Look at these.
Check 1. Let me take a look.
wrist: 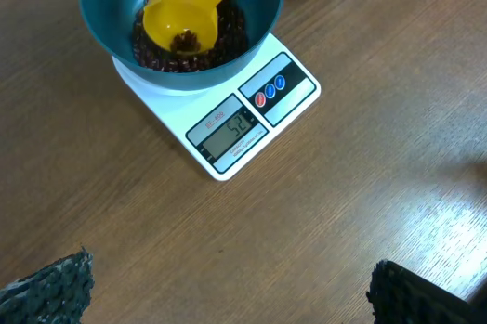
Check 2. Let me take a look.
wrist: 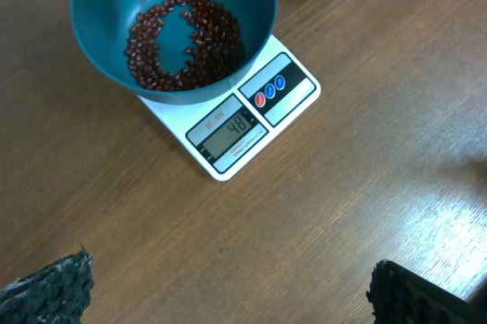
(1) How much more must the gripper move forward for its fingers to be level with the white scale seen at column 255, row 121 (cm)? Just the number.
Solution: 23.3
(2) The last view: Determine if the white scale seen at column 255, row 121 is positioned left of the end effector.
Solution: no
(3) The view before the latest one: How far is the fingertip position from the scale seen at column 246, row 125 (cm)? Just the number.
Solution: 23.1
